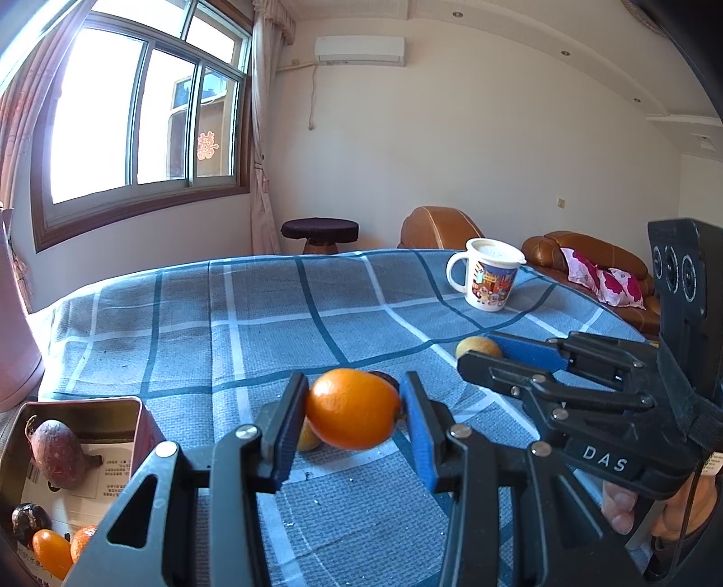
Q1. need distance point [340, 389] to point [502, 375]
[centimeters] Tell me briefly.
A1. Taking depth into account, point [340, 389] and point [502, 375] are 8.2 cm apart.

Q2. Could you estimate how far point [502, 375] is from the camera, in centimeters? Tell me briefly.
A2. Point [502, 375] appears at a camera distance of 12.1 cm.

Q3. distance point [226, 191] and point [424, 428]
[centimeters] Tell me briefly.
A3. The straight-line distance between point [226, 191] and point [424, 428] is 214.1 cm.

